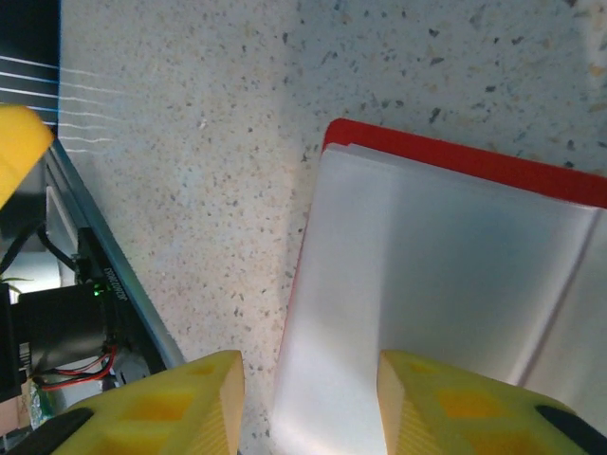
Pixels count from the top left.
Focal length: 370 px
<question>What's the camera depth reading for point (x=333, y=243)?
Options: 2 cm | 4 cm | 12 cm | 7 cm</question>
<answer>12 cm</answer>
<question>Please tell me the depth of point (x=285, y=96) as seen from the camera.
Options: 68 cm | 14 cm | 31 cm</question>
<answer>14 cm</answer>
<question>Would you say point (x=15, y=272) lies more than 25 cm from where the camera is?
Options: No | Yes</question>
<answer>Yes</answer>
<question>How far away does point (x=578, y=394) sit from the point where this was shot?
Options: 12 cm | 31 cm | 19 cm | 8 cm</question>
<answer>8 cm</answer>
<question>How much distance separates the camera from point (x=497, y=140)?
Options: 9 cm | 18 cm</question>
<answer>9 cm</answer>
<question>Looking at this photo, what's the depth of point (x=214, y=150)?
Options: 19 cm | 40 cm | 88 cm | 9 cm</question>
<answer>19 cm</answer>
